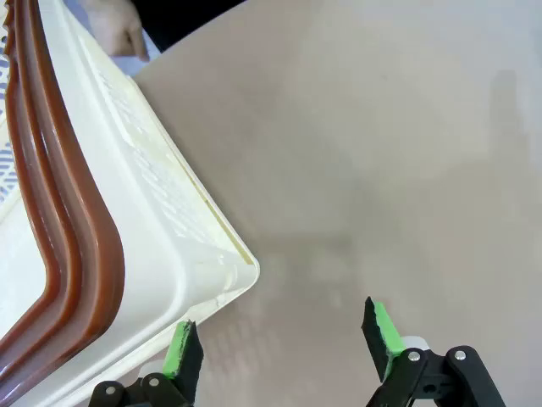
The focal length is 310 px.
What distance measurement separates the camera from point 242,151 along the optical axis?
0.266 metres

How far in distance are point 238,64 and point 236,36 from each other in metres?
0.039

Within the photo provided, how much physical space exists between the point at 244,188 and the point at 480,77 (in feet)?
0.982

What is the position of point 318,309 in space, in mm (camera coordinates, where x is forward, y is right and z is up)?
(240, 43, -81)

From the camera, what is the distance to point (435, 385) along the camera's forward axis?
78 millimetres

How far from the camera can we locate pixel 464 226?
24.3 cm

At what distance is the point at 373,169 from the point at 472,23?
28.0cm

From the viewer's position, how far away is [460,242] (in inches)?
9.49

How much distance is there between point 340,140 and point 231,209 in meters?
0.114

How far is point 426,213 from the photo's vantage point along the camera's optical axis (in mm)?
248

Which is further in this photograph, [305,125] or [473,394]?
[305,125]

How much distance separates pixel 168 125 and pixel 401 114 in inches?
8.74

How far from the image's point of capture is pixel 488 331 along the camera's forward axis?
8.84 inches

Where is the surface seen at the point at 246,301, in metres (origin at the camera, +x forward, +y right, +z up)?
(0.243, -0.015, -0.074)

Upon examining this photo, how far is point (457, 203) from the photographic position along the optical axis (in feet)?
0.812

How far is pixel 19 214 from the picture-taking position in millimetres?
269

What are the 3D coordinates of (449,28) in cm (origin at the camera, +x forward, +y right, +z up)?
(28.4, 22.9, 22.5)

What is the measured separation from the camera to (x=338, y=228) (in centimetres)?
25.0

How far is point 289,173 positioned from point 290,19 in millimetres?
182

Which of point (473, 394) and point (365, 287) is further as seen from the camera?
point (365, 287)

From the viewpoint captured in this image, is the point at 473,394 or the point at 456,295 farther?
the point at 456,295
